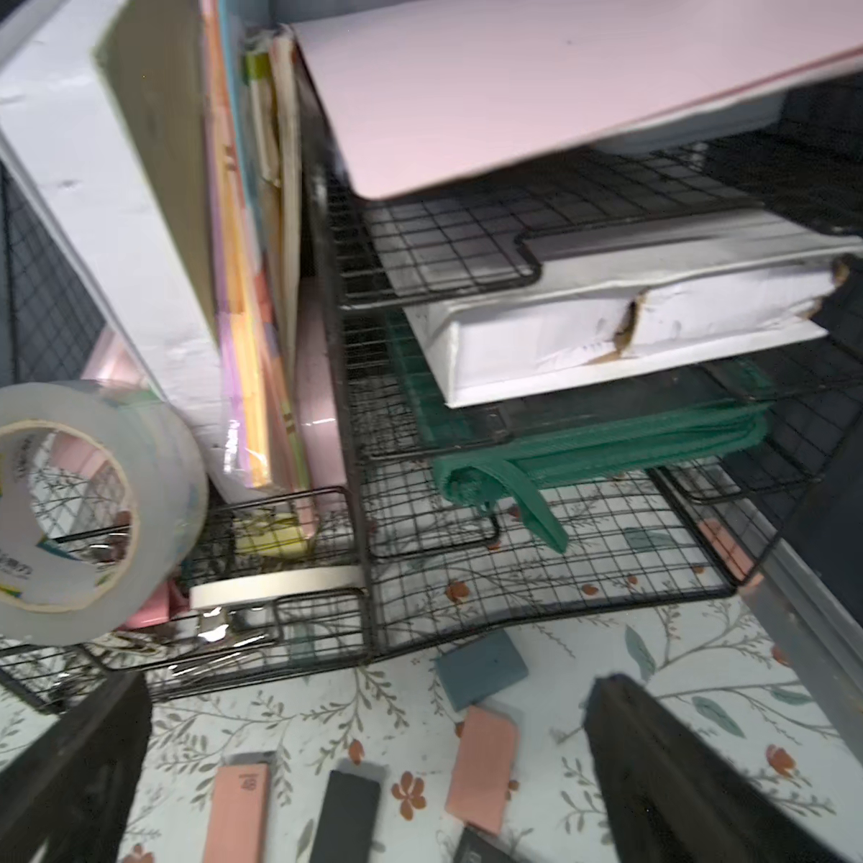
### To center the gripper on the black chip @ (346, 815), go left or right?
left

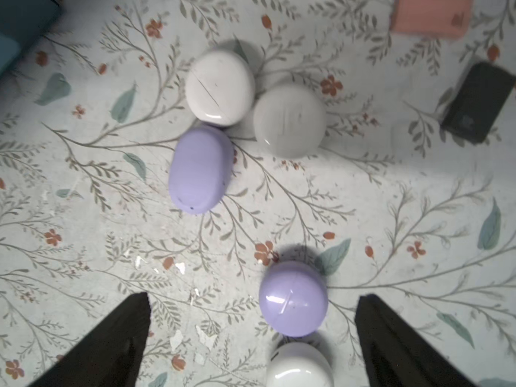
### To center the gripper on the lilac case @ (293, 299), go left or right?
right

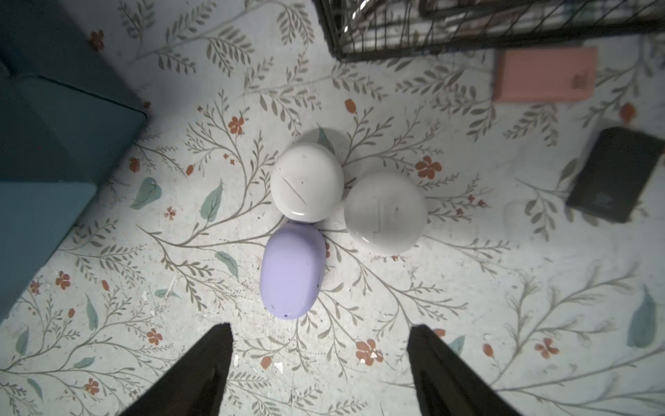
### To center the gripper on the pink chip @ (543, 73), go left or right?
right

